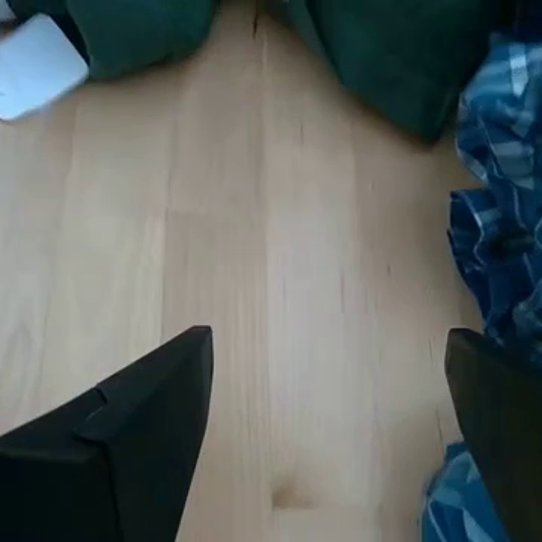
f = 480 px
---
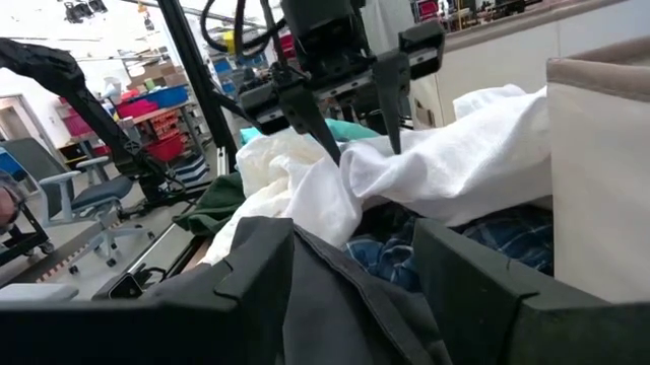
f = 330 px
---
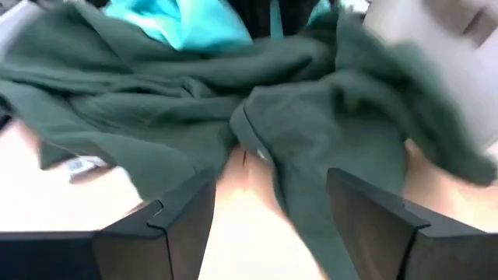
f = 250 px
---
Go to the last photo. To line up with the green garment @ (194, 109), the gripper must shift left.
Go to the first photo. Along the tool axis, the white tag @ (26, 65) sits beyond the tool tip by 6.4 in.
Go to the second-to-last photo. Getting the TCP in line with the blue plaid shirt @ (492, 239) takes 4.4 in to the right and 2.5 in down.
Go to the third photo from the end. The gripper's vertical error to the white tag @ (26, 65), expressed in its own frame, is 2.7 in up.
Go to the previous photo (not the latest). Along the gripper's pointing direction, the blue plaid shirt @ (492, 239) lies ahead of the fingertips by 4.3 in.
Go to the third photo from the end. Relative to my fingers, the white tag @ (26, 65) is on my left.
